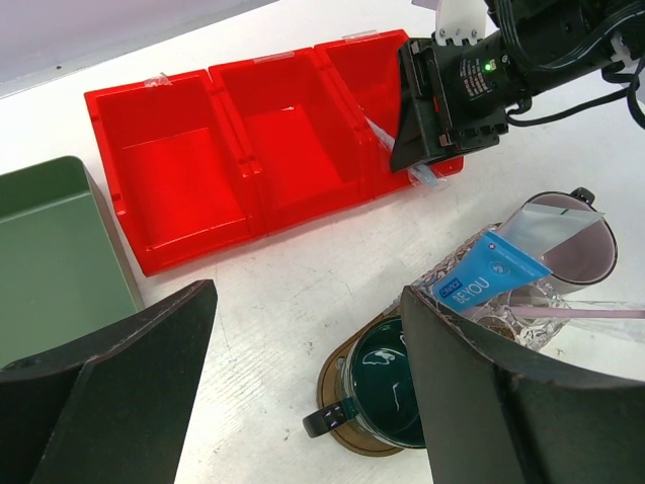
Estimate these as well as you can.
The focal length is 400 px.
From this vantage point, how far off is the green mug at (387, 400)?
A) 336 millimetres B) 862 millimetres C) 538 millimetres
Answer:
A
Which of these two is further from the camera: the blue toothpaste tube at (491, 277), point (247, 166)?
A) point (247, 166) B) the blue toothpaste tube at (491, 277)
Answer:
A
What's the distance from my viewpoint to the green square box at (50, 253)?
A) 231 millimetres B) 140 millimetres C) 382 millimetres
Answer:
C
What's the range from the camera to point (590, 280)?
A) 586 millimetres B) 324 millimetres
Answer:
B
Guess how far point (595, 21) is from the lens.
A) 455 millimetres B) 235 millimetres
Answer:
B
